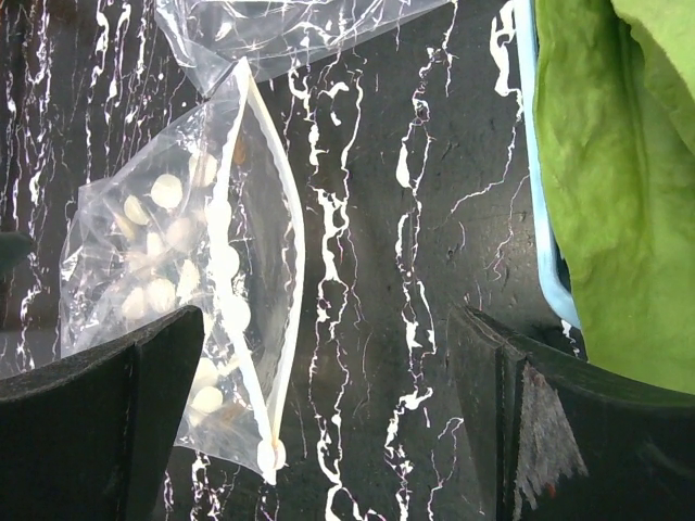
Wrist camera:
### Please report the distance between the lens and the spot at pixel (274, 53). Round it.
13 inches.

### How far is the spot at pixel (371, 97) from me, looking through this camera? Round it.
11 inches.

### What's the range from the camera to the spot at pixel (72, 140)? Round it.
19 inches.

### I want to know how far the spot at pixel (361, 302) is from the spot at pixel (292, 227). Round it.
3 inches.

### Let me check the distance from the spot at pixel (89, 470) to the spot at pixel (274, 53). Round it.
12 inches.

